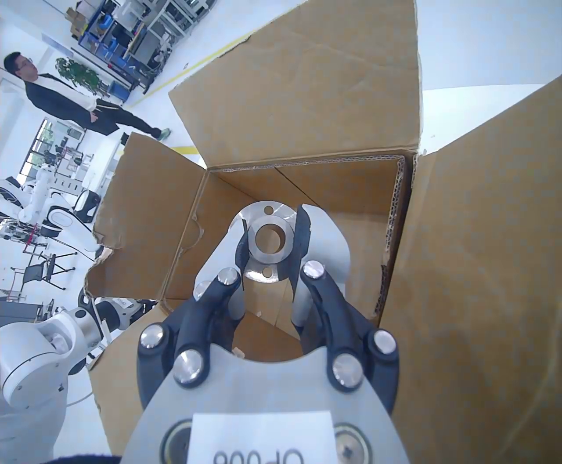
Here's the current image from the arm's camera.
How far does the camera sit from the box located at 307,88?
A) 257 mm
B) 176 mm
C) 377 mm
B
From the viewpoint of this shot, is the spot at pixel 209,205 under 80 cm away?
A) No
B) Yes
B
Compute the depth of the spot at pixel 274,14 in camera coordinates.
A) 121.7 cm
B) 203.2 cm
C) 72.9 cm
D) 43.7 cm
B
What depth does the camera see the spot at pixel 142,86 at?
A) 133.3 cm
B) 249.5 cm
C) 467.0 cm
C
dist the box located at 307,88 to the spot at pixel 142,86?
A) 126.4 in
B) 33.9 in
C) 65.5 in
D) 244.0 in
D
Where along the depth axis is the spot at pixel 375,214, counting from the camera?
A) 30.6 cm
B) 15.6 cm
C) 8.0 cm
A
